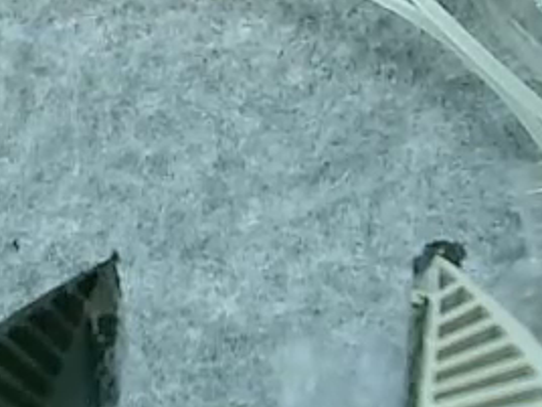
hey which is further back, the surface at (219, 316) or the surface at (454, 320) -> surface at (219, 316)
Give me the depth of the surface at (296, 320). In m, please. -> 0.185
Can you tell how far the surface at (118, 33) is from the camera, in m? -> 0.189
Need depth of the surface at (25, 363) from the camera. In m, please. -> 0.110
